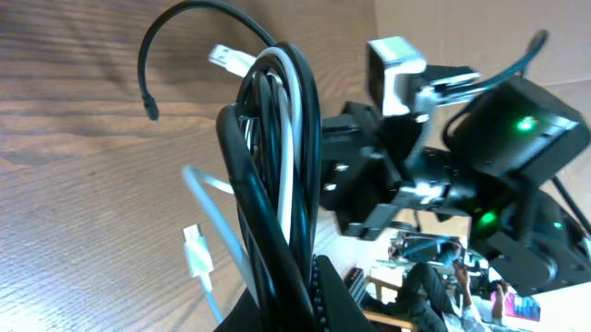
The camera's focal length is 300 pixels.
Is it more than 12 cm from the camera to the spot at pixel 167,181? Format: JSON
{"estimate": true}
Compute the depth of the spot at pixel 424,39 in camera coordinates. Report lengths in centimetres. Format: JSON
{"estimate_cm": 80.1}
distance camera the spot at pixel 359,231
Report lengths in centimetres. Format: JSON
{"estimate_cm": 22.0}
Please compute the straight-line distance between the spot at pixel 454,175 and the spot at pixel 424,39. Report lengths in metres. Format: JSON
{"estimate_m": 0.699}
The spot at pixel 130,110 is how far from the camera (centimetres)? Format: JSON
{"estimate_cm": 27.5}
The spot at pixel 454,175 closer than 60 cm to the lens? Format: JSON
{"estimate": true}
